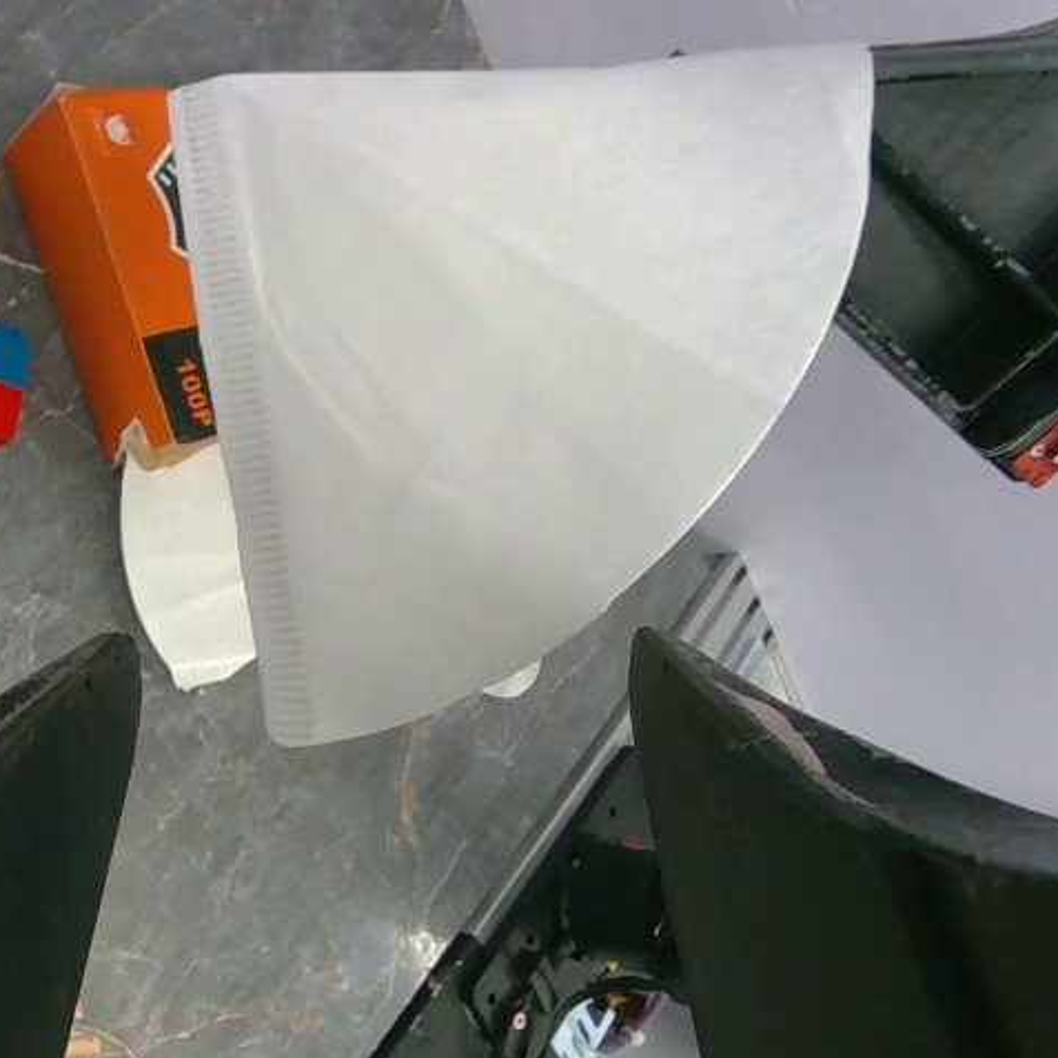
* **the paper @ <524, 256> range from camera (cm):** 15.1
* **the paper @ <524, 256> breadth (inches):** 3.6
